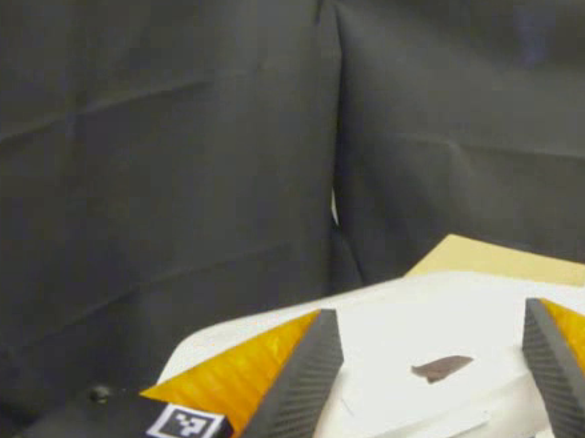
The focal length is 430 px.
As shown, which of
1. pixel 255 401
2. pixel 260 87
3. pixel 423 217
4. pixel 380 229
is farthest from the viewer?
pixel 380 229

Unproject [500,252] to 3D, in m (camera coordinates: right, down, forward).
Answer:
(0.400, 0.088, 0.769)

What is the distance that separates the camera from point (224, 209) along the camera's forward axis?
90.5cm

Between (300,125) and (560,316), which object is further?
(300,125)

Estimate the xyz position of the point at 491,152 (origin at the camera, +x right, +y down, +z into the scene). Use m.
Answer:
(0.381, -0.140, 0.746)

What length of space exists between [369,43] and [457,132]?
0.300 meters

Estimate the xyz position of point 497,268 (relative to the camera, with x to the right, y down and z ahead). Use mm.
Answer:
(370, 118, 726)

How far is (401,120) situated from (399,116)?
1.2cm

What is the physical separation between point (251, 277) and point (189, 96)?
18.73 inches

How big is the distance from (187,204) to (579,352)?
809 mm

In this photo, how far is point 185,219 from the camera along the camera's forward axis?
0.862 metres

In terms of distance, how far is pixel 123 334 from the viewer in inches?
33.61

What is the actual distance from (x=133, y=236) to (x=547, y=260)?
31.04 inches

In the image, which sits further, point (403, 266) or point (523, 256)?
point (403, 266)

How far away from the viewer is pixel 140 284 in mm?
847

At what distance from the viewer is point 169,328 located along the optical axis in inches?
36.08

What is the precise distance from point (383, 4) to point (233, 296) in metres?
0.810

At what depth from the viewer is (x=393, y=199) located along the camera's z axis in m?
0.966

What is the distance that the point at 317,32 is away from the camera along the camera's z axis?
2.864ft

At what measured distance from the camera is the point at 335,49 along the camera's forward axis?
91.1 cm

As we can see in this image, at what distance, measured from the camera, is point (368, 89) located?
88.6 cm

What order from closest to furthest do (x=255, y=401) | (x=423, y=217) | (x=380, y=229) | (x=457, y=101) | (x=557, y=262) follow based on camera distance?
(x=255, y=401), (x=557, y=262), (x=457, y=101), (x=423, y=217), (x=380, y=229)

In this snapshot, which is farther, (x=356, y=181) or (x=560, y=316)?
(x=356, y=181)
